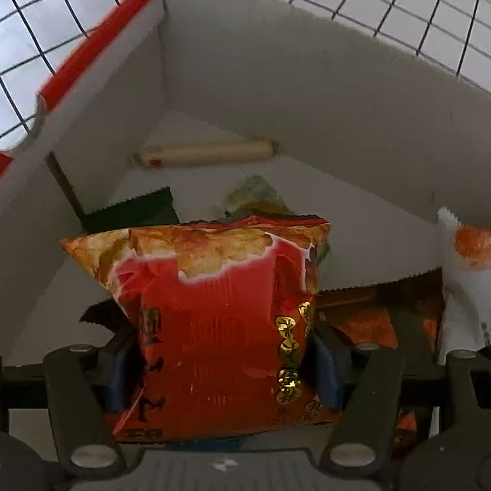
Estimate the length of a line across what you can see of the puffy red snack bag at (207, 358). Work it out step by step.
True span: about 6.2 cm
Opposite edges: (195, 222), (215, 438)
Span in pixels = sqrt((215 - 195)^2 + (438 - 222)^2) = 217 px
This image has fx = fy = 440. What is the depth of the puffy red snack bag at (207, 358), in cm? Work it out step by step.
Depth = focal length * true span / span in pixels = 440 * 6.2 / 217 = 12.6 cm
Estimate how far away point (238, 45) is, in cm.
21.7
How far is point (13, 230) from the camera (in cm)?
17.7
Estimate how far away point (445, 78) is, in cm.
17.4
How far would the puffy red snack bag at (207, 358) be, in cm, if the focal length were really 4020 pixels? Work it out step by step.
Depth = focal length * true span / span in pixels = 4020 * 6.2 / 217 = 114.9 cm
